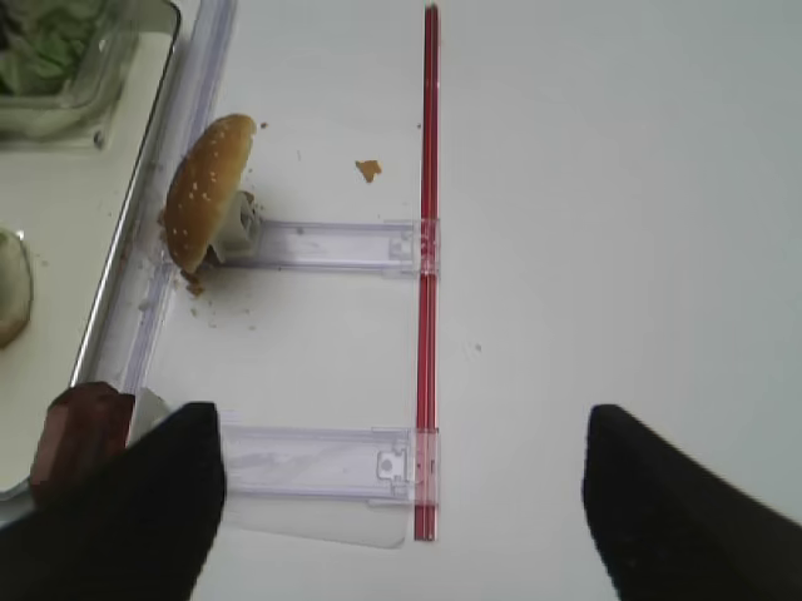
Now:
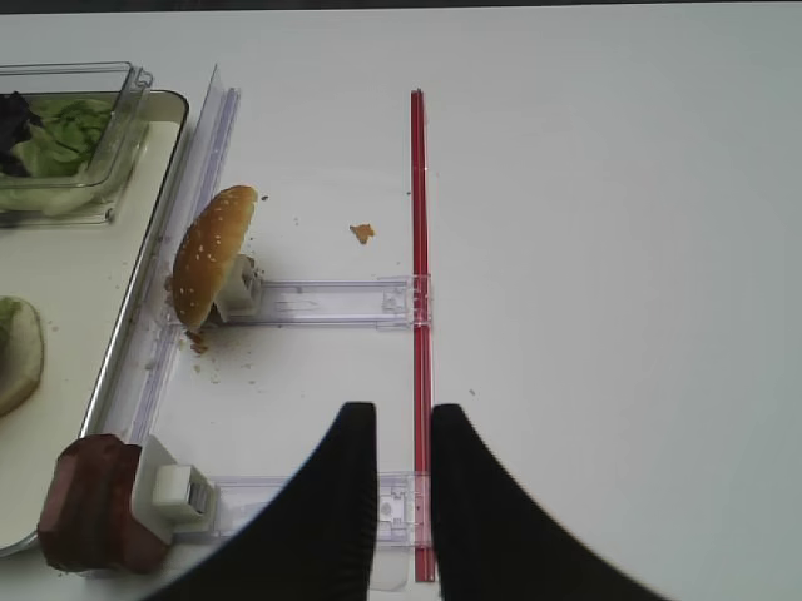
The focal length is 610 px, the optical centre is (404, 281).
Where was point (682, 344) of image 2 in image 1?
[700, 304]
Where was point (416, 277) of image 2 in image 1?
[424, 221]
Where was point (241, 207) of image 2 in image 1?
[238, 141]
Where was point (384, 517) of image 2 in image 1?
[384, 474]
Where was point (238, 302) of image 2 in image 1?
[236, 242]
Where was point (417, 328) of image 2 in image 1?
[424, 277]
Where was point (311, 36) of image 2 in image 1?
out of view
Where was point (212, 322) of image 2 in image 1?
[208, 263]
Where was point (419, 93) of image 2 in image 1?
[433, 9]
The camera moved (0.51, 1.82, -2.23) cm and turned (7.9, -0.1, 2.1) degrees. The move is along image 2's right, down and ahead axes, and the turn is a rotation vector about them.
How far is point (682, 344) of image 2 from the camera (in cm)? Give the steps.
Match in image 1: (700, 304)
Lens distortion: small
Corrected for the turn = (700, 304) rotated by (-7.9, 0.1, -2.1) degrees = (708, 378)
Shift in y = 378 - 344 = 34 px
Pixels from centre = 378 - 281 = 97 px
Depth = (focal length * move down - pixels from centre * move ahead) / shift = (610 * 1.82 - 97 * (-2.23)) / 34 = (1110.2 - (-216.31)) / 34 = 1326.51 / 34 = 39.0 cm
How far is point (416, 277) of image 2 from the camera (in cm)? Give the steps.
Match in image 1: (424, 221)
Lens distortion: small
Corrected for the turn = (424, 221) rotated by (-7.9, 0.1, -2.1) degrees = (424, 305)
Shift in y = 305 - 277 = 28 px
Pixels from centre = 305 - 281 = 24 px
Depth = (focal length * move down - pixels from centre * move ahead) / shift = (610 * 1.82 - 24 * (-2.23)) / 28 = (1110.2 - (-53.52)) / 28 = 1163.72 / 28 = 41.6 cm
